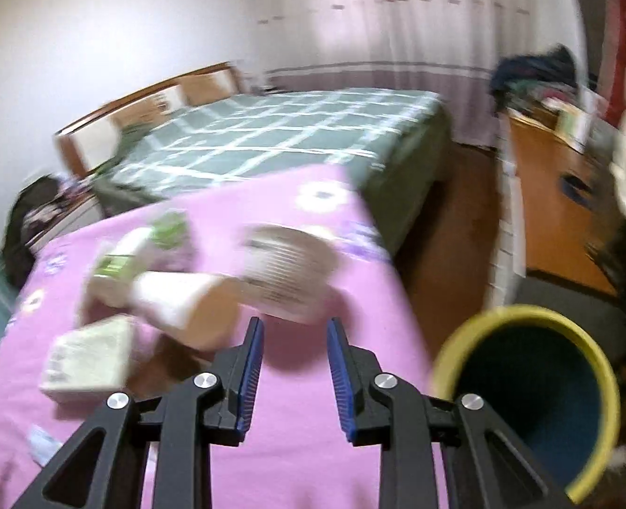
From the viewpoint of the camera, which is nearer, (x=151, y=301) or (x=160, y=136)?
(x=151, y=301)

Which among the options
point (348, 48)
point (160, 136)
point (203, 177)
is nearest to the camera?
point (203, 177)

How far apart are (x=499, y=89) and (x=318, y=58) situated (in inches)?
76.61

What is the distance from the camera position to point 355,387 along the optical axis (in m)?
0.076

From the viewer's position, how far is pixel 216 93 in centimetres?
225.8

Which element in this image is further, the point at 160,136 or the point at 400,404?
the point at 160,136

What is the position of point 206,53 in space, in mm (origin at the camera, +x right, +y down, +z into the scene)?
(-1027, -2028, 2241)

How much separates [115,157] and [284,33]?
2.327 meters

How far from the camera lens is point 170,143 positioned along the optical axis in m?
1.684

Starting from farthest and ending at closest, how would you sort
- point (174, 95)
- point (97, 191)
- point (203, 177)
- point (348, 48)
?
point (348, 48)
point (174, 95)
point (97, 191)
point (203, 177)

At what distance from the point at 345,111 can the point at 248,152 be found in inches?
25.94

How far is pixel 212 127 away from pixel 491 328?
6.508 feet

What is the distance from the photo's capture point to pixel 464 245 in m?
1.415

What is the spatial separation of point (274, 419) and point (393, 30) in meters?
3.003

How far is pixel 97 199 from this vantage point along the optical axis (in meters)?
1.532

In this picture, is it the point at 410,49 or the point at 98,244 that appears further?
the point at 410,49

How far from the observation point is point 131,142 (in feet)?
5.289

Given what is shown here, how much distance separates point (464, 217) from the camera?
1.596 m

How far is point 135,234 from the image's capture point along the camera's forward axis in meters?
0.311

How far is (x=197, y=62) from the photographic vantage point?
2205mm

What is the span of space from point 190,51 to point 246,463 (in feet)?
10.072

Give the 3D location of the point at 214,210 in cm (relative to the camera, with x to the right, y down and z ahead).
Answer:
(-14.0, -6.4, 39.5)

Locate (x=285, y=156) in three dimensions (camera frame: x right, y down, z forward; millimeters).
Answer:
(-96, -355, 1007)
